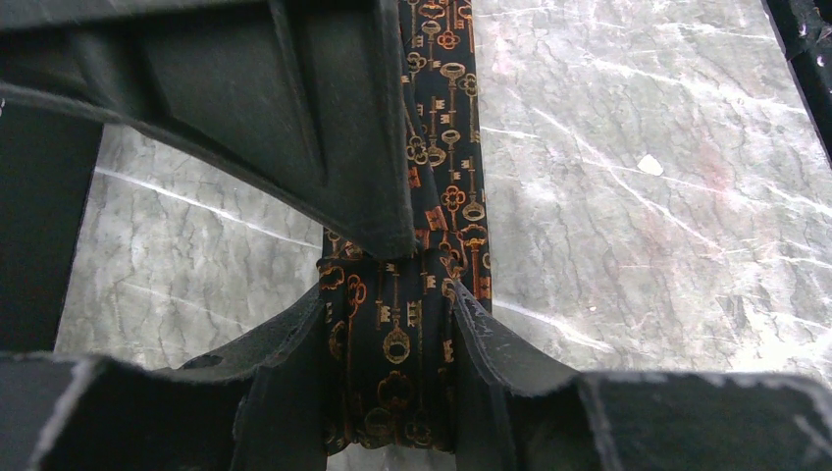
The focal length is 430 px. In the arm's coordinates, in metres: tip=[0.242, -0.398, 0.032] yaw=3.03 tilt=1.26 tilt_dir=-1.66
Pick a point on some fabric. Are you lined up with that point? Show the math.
Fabric: pixel (389, 296)
Where the gripper would land if lowered straight down: (397, 287)
Error right in the picture ≈ 0.000 m
Error up in the picture ≈ -0.008 m
Picture right, in the arm's axes = (cos(yaw), sin(yaw)) = (cos(3.03), sin(3.03)) = (-0.994, 0.111)
Picture up, in the arm's axes = (-sin(yaw), cos(yaw)) = (-0.111, -0.994)
Move = error right × picture right + error up × picture up = 0.000 × (-0.994, 0.111) + (-0.008) × (-0.111, -0.994) = (0.001, 0.008) m
Target = tip + move = (0.242, -0.398) + (0.001, 0.008) = (0.243, -0.390) m
Length of the move = √(0.001² + 0.008²) = 0.008 m
Lined up (within 0.02 m)? 0.008 < 0.02, so yes
